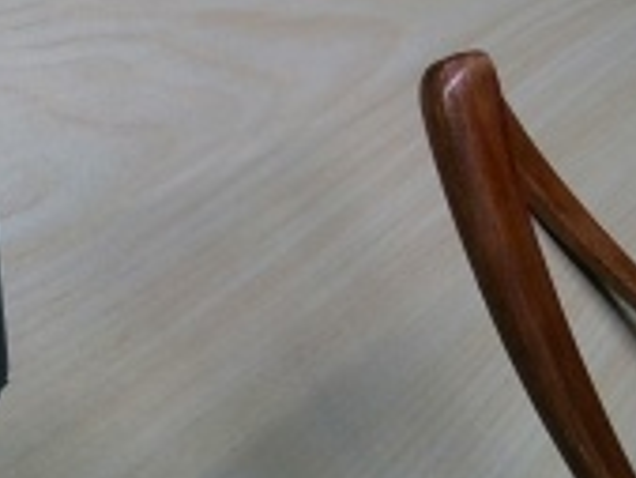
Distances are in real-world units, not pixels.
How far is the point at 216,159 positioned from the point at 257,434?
2.25 inches

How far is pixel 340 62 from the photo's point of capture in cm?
21.0

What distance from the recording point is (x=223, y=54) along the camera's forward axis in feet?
0.61

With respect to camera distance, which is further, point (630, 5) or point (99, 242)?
point (630, 5)

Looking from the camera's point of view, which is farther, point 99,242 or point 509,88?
point 509,88

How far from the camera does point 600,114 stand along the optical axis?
275 mm

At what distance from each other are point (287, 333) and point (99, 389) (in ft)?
0.13

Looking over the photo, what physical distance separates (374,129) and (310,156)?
0.03m

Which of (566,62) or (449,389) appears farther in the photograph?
(566,62)

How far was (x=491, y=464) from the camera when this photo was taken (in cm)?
16.8

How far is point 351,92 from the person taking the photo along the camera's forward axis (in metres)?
0.21

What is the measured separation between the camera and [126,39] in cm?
17.1

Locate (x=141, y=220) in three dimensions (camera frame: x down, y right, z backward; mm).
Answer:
(-4, -33, -150)

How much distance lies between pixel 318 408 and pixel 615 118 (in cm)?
17.8

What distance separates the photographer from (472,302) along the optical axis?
7.48 inches

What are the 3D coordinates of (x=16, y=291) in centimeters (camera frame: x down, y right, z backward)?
(0.8, -4.8, -12.9)

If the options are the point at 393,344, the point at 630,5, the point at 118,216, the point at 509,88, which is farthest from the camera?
the point at 630,5

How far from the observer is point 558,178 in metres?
0.23

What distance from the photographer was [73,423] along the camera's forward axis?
4.87 inches

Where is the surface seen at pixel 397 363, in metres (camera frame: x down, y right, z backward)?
(0.025, 0.016, -0.167)

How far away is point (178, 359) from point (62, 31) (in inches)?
2.84

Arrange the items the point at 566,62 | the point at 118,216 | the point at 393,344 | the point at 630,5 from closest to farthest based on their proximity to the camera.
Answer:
the point at 118,216
the point at 393,344
the point at 566,62
the point at 630,5

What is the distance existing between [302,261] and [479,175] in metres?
0.07
